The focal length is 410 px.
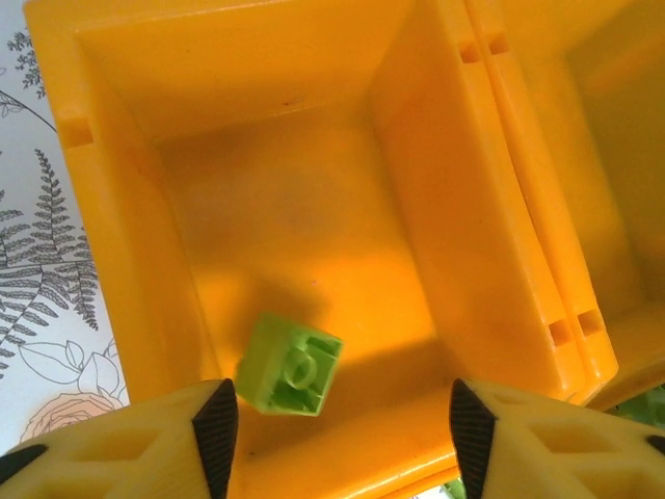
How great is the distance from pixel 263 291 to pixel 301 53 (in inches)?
3.85

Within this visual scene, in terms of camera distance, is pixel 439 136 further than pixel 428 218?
No

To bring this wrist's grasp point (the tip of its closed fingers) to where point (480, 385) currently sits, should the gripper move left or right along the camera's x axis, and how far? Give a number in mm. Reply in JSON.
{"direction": "right", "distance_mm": 29}

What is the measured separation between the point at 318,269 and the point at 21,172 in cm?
13.1

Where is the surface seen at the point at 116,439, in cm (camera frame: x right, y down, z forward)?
(-3.9, 3.3, 7.0)

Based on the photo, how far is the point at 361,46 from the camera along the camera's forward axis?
0.16 m

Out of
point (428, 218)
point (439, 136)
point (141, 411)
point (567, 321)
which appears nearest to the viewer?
point (141, 411)

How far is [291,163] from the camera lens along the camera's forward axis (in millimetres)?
186

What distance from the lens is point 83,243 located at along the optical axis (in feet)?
0.55

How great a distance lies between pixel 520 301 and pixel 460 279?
0.106 ft

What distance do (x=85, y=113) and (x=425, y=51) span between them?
0.10 meters

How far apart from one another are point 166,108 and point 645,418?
25.6cm

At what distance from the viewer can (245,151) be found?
18.2 centimetres

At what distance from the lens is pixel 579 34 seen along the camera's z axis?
21.1 centimetres

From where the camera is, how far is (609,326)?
8.10 inches

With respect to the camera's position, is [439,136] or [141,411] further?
[439,136]

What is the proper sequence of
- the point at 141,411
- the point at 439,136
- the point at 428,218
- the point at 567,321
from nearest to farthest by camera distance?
the point at 141,411 → the point at 567,321 → the point at 439,136 → the point at 428,218

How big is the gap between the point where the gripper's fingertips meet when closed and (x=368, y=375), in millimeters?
93

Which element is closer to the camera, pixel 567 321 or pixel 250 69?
pixel 567 321

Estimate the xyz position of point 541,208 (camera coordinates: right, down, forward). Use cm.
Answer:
(6.2, -1.2, 12.1)

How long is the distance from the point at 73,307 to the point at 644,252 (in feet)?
0.90

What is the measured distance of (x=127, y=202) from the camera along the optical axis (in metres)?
0.11

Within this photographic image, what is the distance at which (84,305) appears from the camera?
16.6 cm

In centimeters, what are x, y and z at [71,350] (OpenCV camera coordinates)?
(-10.8, 4.1, 16.4)

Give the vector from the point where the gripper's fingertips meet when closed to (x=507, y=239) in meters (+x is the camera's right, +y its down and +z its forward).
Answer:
(0.049, -0.037, 0.026)

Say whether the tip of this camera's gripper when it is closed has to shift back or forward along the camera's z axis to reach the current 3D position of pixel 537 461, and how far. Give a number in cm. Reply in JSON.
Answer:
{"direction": "back", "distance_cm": 3.6}

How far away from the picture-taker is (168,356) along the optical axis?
104mm
